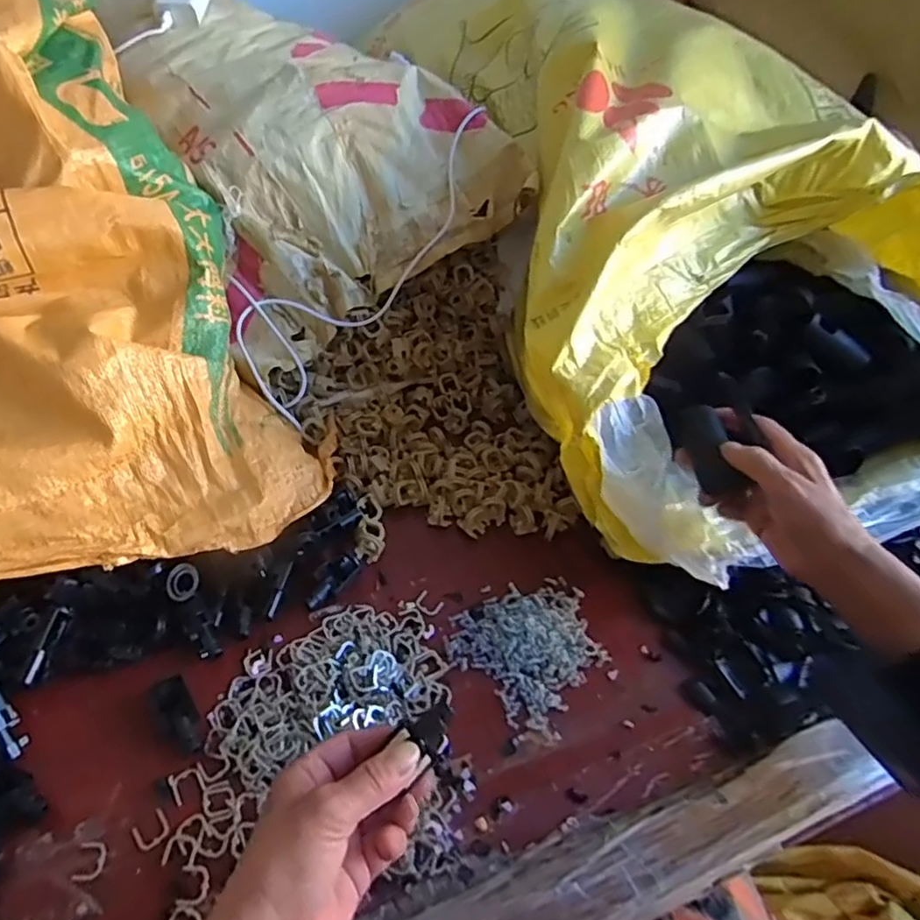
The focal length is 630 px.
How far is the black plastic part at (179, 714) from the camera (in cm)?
43.0
